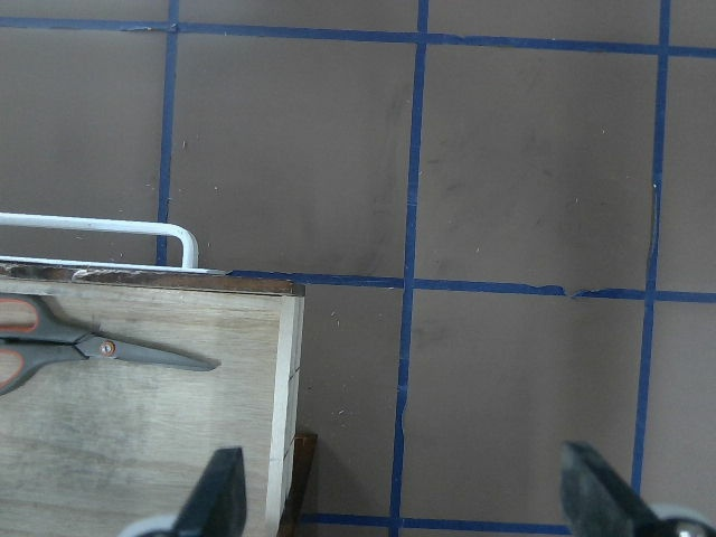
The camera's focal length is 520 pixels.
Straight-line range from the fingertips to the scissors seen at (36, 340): thirty-four centimetres.
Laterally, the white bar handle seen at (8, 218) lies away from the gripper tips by twenty-seven centimetres to the left.
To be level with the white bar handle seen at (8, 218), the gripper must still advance twenty-two centimetres.
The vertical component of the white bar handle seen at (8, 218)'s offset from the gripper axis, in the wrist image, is seven centimetres up.
